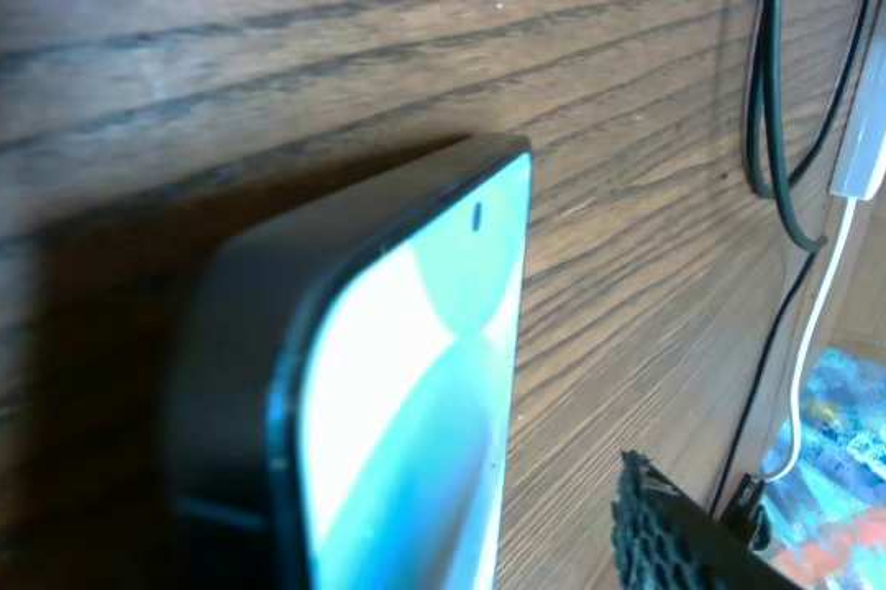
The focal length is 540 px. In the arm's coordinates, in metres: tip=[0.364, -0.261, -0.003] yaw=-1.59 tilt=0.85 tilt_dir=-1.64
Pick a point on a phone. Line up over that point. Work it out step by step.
Phone: pixel (305, 281)
Where the gripper would land: (431, 434)
Offset right in the image ≈ -0.032 m
Offset up in the image ≈ 0.054 m
Image right, in the arm's axes = (cos(yaw), sin(yaw)) = (cos(-1.59), sin(-1.59)) = (-0.019, -1.000)
Image up, in the arm's axes = (-sin(yaw), cos(yaw)) = (1.000, -0.019)
Move = offset right × image right + offset up × image up = -0.032 × (-0.019, -1.000) + 0.054 × (1.000, -0.019) = (0.055, 0.031) m
New position = tip + move = (0.364, -0.261) + (0.055, 0.031) = (0.419, -0.230) m
Distance to move = √(0.055² + 0.031²) = 0.063 m
Lined up already (within 0.02 m)? 0.063 ≥ 0.02, so no
